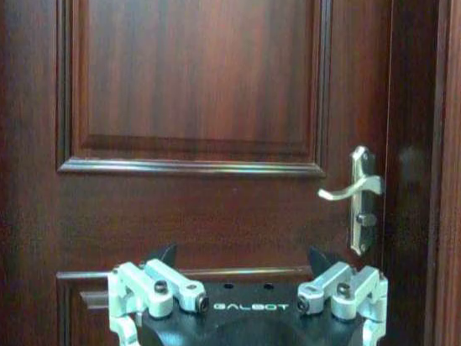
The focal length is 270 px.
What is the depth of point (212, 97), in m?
0.472
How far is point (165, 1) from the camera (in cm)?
45.6
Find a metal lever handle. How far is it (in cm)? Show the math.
Position in the image: (371, 183)
Edges: (318, 193), (383, 183)
Size in the image = √((383 - 318)² + (193 - 183)²) = 66 px
Physical size ≈ 11.4 cm
Depth = focal length · physical size / size in the image = 270 · 11.4 / 66 = 46.6 cm
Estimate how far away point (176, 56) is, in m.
0.461
